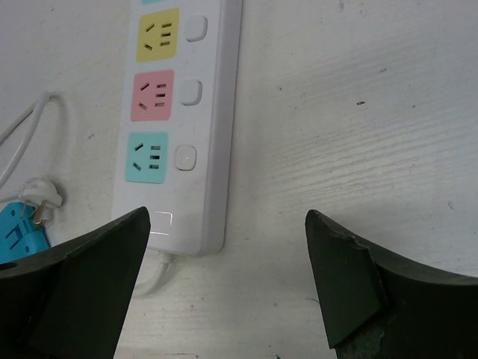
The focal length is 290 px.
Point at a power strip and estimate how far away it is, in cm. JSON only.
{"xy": [180, 82], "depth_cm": 18.9}
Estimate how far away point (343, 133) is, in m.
0.177
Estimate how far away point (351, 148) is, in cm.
17.5
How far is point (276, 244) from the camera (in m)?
0.189
